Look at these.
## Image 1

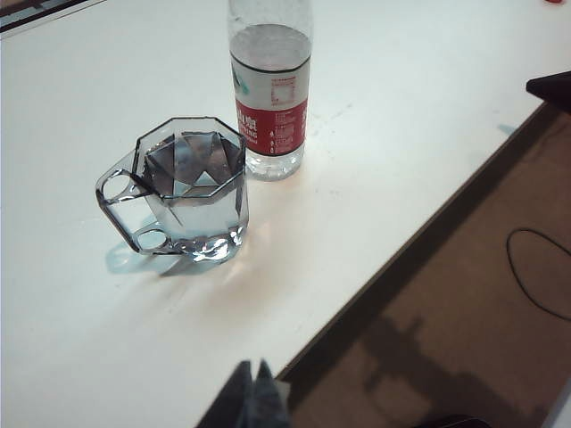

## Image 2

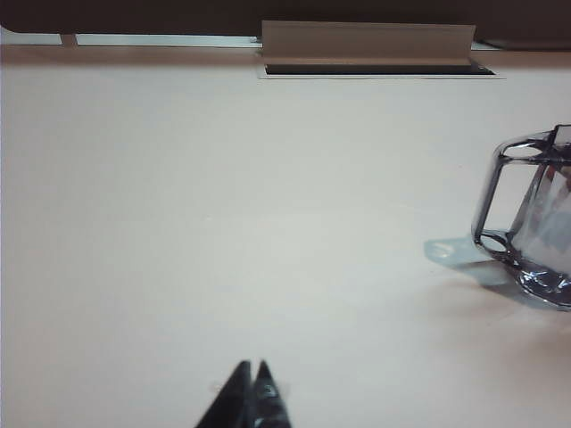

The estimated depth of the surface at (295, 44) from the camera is 66.2 centimetres.
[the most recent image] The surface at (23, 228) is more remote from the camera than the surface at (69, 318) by 6.1 centimetres.
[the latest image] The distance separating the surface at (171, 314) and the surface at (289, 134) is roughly 26.5 centimetres.
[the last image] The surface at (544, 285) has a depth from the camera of 27.0 centimetres.
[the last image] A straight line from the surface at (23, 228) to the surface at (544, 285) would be 37.6 centimetres long.
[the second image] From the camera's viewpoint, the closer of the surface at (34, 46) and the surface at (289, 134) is the surface at (289, 134).
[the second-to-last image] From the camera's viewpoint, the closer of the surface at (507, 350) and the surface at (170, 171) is the surface at (170, 171).
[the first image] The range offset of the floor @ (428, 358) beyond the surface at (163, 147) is 81.6 centimetres.
